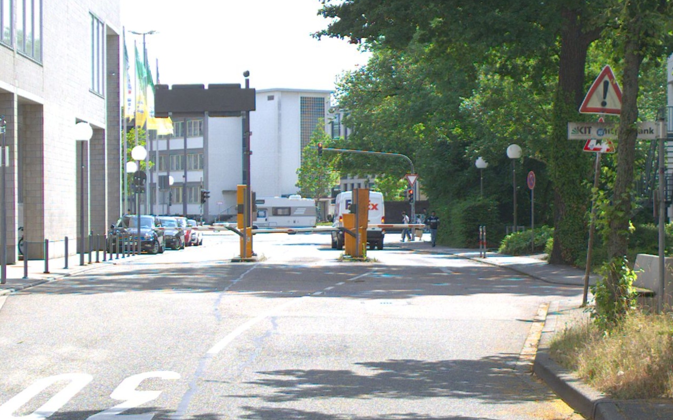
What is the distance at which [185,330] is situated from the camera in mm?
22722

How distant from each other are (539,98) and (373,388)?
4936 cm

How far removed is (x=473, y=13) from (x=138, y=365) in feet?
84.4

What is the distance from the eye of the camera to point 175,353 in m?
19.2

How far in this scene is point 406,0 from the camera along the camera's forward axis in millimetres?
43205

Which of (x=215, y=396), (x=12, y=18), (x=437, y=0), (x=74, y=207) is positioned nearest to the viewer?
(x=215, y=396)

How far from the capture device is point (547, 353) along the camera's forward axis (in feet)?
65.3

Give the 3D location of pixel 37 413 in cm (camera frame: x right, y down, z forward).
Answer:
(-227, 154, 1389)

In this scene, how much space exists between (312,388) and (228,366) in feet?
6.88

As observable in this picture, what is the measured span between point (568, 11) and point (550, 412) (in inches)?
1139

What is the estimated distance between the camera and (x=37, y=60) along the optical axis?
51994 millimetres

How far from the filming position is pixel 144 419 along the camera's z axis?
1335 cm

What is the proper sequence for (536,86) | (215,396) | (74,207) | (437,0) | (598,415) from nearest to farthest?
(598,415) < (215,396) < (437,0) < (74,207) < (536,86)

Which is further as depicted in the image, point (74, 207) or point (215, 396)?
point (74, 207)

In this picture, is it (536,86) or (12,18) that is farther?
(536,86)

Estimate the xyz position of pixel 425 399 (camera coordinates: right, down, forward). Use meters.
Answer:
(0.74, 1.56, 15.20)

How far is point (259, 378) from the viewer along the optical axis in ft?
54.4

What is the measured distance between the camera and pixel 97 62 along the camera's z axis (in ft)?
214

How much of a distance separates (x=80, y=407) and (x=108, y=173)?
58.8m

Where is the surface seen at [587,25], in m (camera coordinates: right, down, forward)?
(6.50, -4.75, 47.59)

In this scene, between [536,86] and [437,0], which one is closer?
[437,0]

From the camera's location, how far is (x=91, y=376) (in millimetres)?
16760

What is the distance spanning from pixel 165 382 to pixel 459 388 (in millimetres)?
2574
